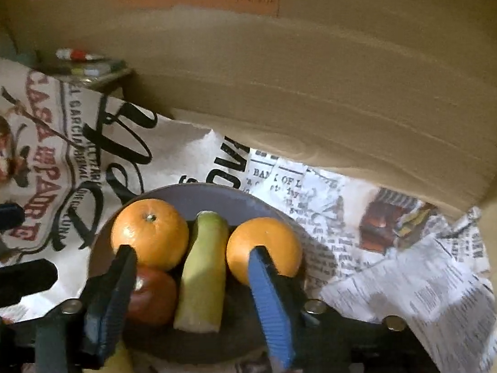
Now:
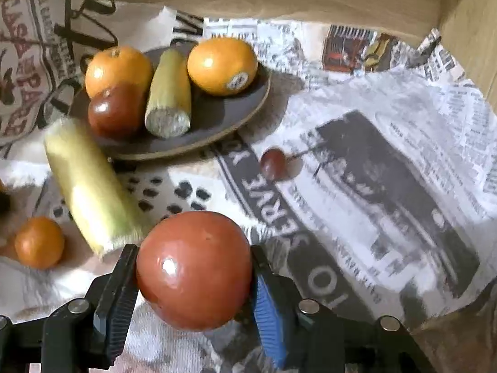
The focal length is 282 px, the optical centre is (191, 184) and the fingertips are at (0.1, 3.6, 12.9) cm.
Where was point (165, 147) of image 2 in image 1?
[189, 349]
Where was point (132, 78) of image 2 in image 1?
[166, 253]
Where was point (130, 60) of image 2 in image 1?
[167, 233]
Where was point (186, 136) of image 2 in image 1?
[212, 341]
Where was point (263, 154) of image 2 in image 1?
out of view
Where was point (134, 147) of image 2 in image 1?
[160, 339]
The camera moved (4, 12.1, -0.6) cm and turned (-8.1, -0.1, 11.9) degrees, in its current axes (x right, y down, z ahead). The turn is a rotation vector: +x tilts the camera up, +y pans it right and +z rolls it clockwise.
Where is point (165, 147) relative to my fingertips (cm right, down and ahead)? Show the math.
Same point in image 1: (189, 349)
Lens distortion: too large to triangulate
Depth by eye: about 20.3 cm
Right of the camera = (x - centre x) * depth / focal length = (165 - 191) * 20.3 / 282 = -1.9 cm
Down from the camera = (y - centre y) * depth / focal length = (147 - 184) * 20.3 / 282 = -2.7 cm
Offset = (right, down, depth) - fingertips = (-1.9, -2.7, 20.3) - (0.1, 3.6, 12.9) = (-2.0, -6.3, 7.4) cm
Between the fingers? no
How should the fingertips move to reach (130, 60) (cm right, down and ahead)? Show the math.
Same point in image 1: (167, 233)
Lens distortion: too large to triangulate
Depth by eye: about 22.9 cm
Right of the camera: about -5.4 cm
Down from the camera: about -11.1 cm
Offset = (right, down, depth) - fingertips = (-5.4, -11.1, 22.9) - (0.1, 3.6, 12.9) = (-5.5, -14.7, 10.0) cm
Between the fingers? no
